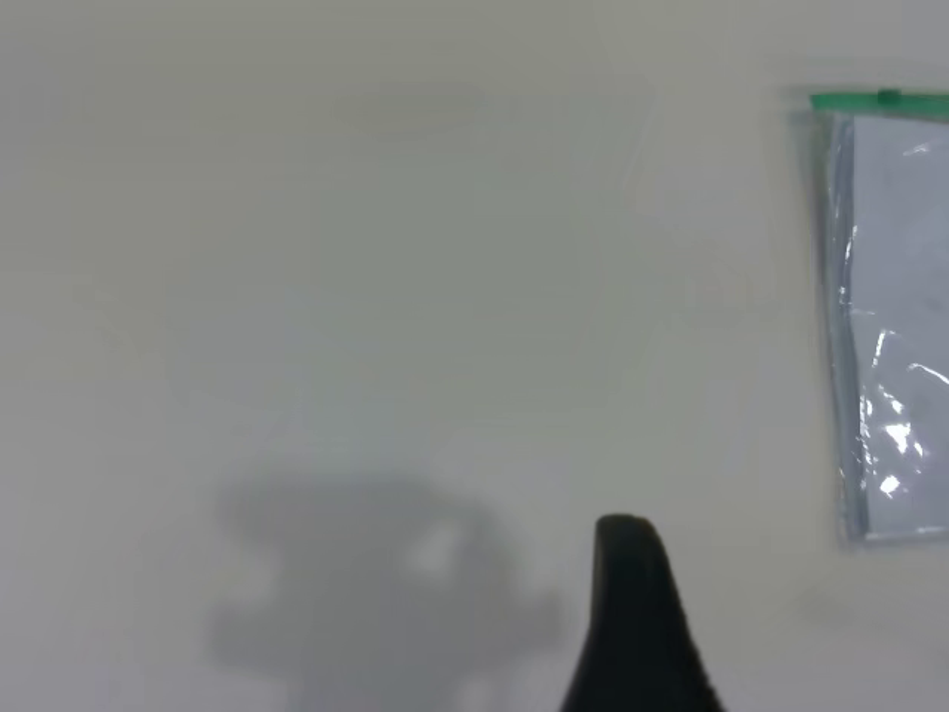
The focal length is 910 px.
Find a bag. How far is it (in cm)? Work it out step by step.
Pixel: (897, 328)
Opposite edges: (880, 91), (880, 542)
Size in the image = 542 − 91 = 451 px
True size ≈ 24.7 cm
Depth = focal length × true size ÷ size in the image = 910 × 24.7 ÷ 451 = 49.8 cm
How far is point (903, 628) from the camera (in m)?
0.45
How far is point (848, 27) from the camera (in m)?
0.52
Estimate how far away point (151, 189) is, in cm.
46.9
